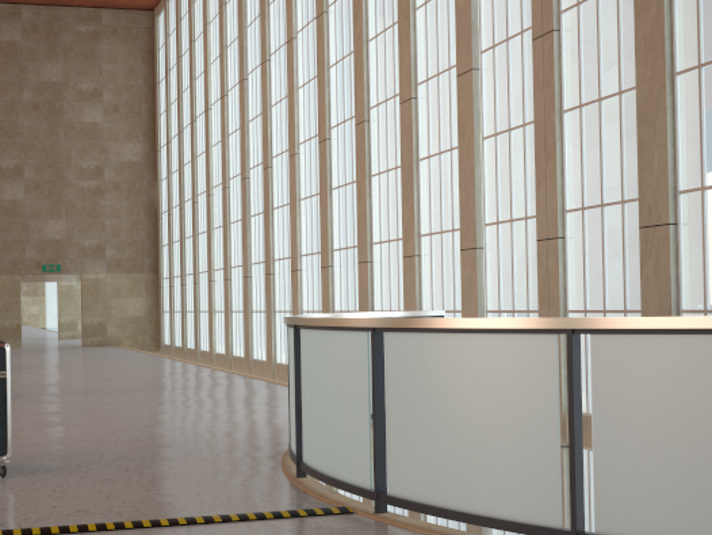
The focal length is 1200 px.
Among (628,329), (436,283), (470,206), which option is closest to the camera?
(628,329)

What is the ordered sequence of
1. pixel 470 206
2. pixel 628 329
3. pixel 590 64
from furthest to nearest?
pixel 470 206, pixel 590 64, pixel 628 329

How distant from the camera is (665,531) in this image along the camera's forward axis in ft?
27.2

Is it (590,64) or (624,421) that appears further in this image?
(590,64)

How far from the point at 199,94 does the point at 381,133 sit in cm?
2361

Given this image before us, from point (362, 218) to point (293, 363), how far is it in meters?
16.7

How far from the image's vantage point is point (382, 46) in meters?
29.0

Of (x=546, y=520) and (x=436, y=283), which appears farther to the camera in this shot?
(x=436, y=283)

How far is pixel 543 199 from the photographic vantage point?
20.8m

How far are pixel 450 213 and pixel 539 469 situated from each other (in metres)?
16.3

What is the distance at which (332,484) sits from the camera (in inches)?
457

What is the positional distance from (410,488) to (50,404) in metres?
15.2

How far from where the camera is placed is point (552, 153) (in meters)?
20.4

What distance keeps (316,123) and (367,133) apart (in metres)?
4.83

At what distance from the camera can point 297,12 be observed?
3619 centimetres

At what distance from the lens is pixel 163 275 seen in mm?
60985

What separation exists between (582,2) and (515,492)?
12.3 m

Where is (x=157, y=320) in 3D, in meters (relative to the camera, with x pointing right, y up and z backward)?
(-10.28, -2.74, -61.68)

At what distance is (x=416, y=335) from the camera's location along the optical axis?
33.4ft

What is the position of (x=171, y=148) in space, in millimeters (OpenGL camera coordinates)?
(-8990, 5789, -58054)

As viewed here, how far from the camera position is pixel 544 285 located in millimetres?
20730

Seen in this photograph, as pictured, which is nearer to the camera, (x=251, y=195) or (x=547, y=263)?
(x=547, y=263)

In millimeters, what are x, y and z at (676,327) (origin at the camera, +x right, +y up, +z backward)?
(2170, -405, -8208)
